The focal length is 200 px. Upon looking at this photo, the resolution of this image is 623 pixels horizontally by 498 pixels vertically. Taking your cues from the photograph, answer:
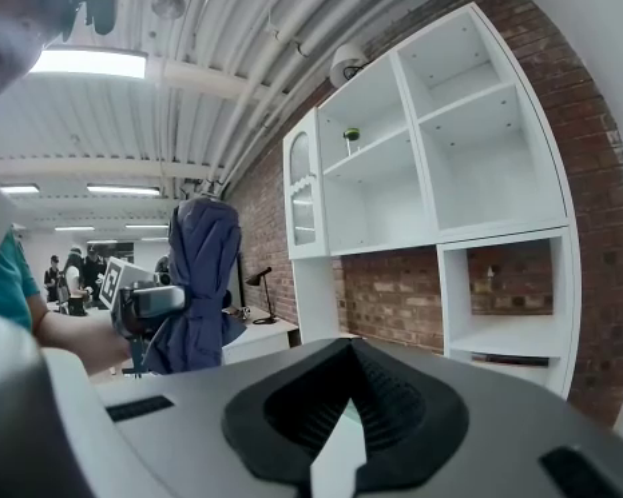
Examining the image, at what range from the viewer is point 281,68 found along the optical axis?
1.466m

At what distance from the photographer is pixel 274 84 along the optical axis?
1248 millimetres

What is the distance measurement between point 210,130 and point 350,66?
219.6cm

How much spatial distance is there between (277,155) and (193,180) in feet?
8.612

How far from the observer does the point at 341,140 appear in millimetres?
841

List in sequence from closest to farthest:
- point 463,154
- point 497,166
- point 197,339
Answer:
point 197,339
point 497,166
point 463,154

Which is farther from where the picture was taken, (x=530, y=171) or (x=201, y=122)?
(x=201, y=122)

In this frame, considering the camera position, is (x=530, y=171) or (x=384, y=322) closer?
(x=530, y=171)

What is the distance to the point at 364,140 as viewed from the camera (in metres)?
0.858

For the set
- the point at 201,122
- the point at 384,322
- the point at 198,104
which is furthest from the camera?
the point at 201,122

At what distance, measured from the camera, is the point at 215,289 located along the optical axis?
0.756ft

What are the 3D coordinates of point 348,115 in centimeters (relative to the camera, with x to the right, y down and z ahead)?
(14.8, -60.9, 80.6)

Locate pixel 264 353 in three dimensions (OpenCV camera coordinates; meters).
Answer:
(-0.364, 0.758, 1.414)

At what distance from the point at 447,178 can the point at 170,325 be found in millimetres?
683

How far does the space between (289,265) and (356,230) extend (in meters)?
0.964

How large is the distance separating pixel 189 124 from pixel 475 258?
299.5cm

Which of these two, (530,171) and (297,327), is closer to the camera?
(530,171)

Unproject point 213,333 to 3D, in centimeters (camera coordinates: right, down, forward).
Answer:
(-11.7, 9.8, 22.6)

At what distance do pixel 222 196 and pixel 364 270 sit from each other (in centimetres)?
356.2

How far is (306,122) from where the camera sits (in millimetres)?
829

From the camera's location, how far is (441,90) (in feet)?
1.766

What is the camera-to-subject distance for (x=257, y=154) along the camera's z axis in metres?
2.316

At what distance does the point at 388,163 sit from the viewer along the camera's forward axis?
662 millimetres
